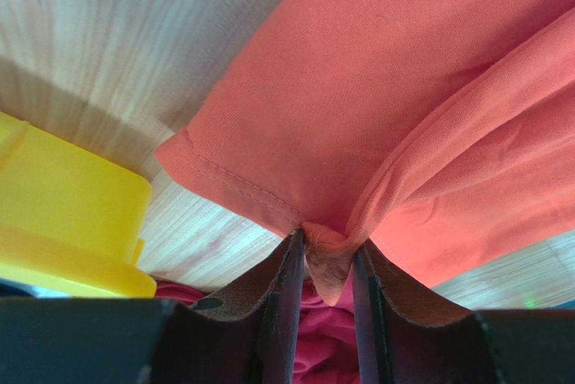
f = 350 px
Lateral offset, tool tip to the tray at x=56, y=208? Should be 4 inches to the left.
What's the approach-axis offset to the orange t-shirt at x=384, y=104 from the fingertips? 1 inch.
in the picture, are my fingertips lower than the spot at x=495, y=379 No.
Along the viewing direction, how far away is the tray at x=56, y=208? The tray at x=56, y=208 sits about 5 inches away.
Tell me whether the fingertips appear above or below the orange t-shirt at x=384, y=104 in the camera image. In the camera image, the fingertips are below the orange t-shirt at x=384, y=104.
